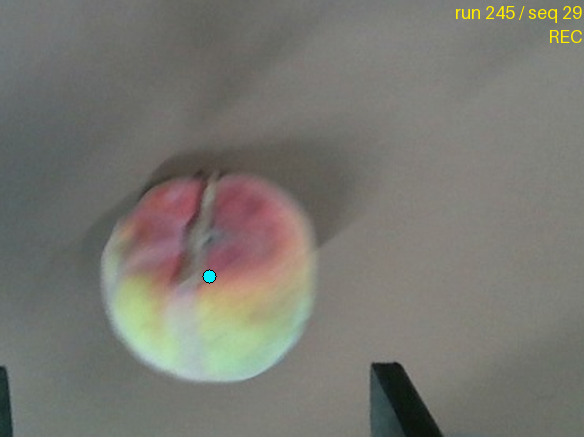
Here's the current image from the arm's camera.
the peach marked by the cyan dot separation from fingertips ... 5.3 centimeters.
